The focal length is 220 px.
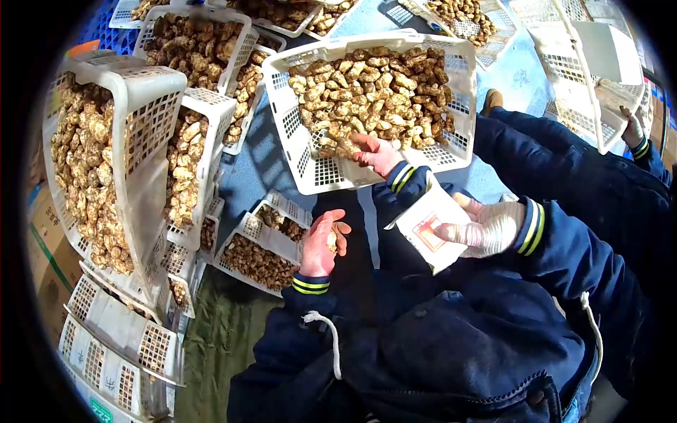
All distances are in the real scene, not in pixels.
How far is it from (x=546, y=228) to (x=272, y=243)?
3.240 ft

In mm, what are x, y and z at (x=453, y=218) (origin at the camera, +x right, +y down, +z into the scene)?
(129, 9, 263)

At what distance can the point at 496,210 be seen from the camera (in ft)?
0.833

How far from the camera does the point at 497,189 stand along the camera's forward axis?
3.884 feet

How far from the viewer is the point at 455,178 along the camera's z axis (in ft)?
3.579

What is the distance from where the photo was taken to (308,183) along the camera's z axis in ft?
1.787

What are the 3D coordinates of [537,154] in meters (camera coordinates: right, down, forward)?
(0.489, -0.151, 0.411)

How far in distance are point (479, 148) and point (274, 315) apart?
77.0cm

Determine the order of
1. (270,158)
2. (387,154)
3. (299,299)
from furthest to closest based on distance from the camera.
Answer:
1. (270,158)
2. (387,154)
3. (299,299)

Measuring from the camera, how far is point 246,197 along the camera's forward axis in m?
1.052

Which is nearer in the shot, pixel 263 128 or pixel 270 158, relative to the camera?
pixel 263 128

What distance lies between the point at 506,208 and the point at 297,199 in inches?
41.40

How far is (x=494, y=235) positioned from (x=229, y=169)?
1089mm

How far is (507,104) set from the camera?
86.7cm

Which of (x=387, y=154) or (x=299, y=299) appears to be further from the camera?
(x=387, y=154)

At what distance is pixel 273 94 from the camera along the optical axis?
389 millimetres

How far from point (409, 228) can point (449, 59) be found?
1.591ft

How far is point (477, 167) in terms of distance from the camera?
1.133 meters

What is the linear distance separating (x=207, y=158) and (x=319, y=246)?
0.801ft

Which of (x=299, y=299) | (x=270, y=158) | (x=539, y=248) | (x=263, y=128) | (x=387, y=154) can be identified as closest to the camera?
(x=539, y=248)

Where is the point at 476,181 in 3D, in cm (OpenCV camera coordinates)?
(74.0, -18.4, 116.2)

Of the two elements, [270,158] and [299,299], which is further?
[270,158]

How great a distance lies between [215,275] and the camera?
121.8 cm
